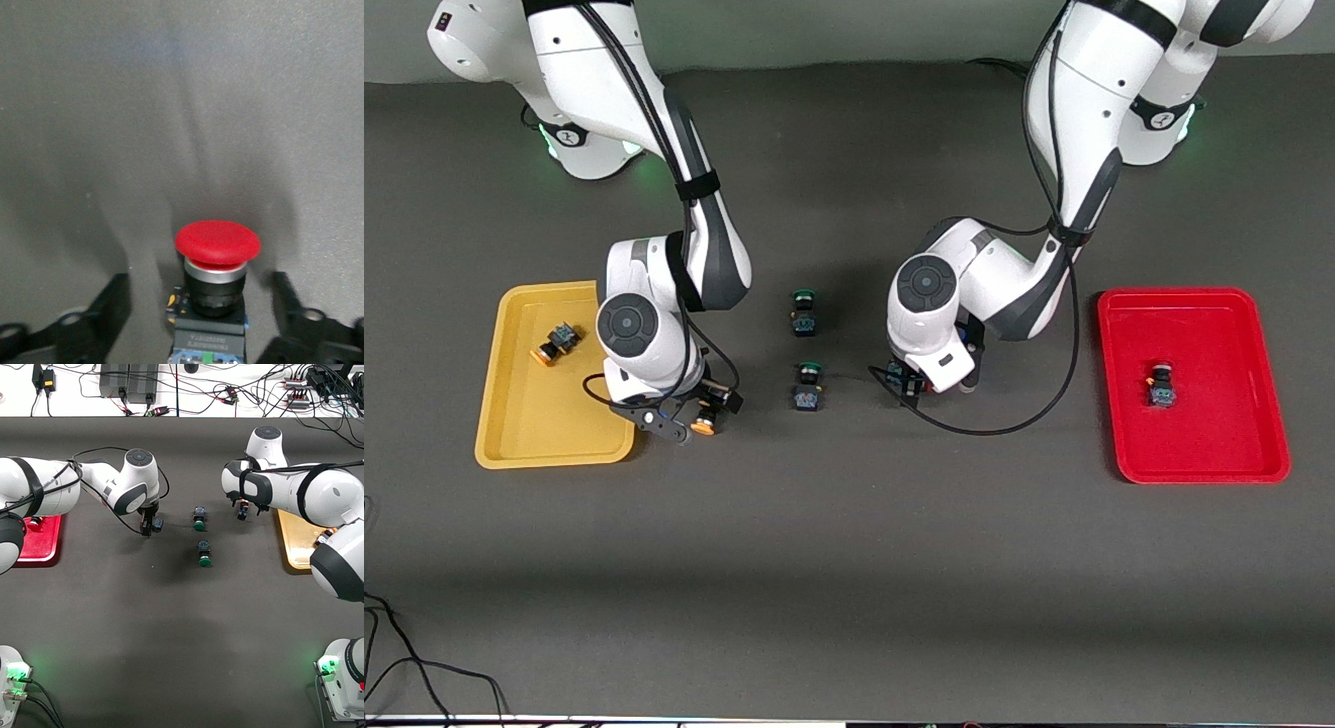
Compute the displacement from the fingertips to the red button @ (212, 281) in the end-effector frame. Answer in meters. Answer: To get to the red button @ (212, 281): 0.01 m right, 0.02 m up and 0.04 m back.
